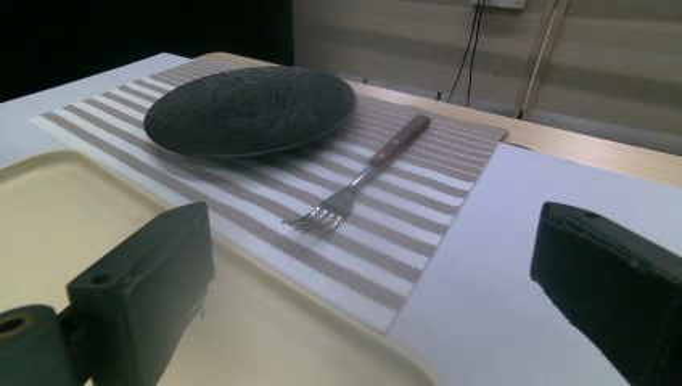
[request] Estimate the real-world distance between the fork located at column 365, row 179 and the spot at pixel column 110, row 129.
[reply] 275mm
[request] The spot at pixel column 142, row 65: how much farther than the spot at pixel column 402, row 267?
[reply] 301mm
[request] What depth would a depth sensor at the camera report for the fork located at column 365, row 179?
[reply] 282mm
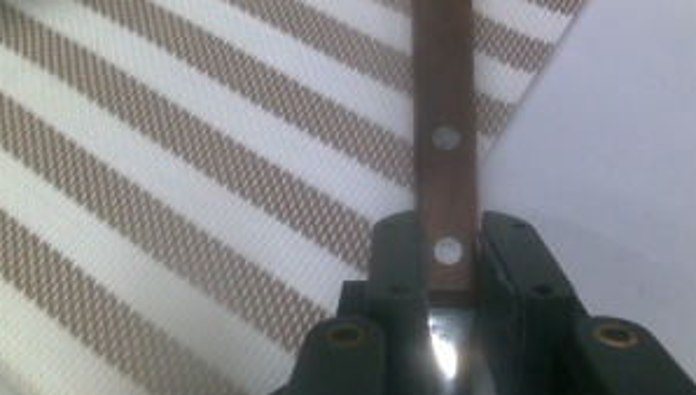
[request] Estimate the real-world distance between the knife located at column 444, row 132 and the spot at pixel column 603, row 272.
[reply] 48mm
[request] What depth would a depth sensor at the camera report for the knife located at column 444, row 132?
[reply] 91mm
